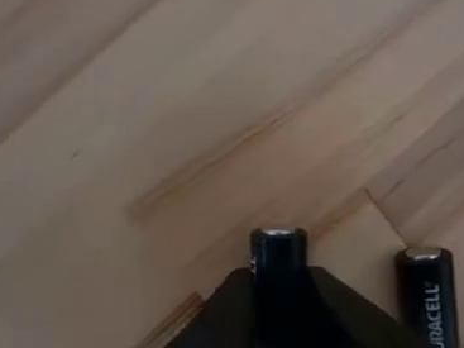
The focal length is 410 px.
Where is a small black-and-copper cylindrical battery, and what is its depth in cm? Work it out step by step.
Pixel: (425, 263)
Opposite edges: (400, 304), (455, 298)
Apparent size = sqrt((455 - 400)^2 + (304 - 298)^2) = 55 px
Physical size: about 1.3 cm
Distance = focal length * physical size / apparent size = 410 * 1.3 / 55 = 9.7 cm
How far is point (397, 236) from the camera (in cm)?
10.2
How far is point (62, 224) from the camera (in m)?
0.094
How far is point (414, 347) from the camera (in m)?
0.064
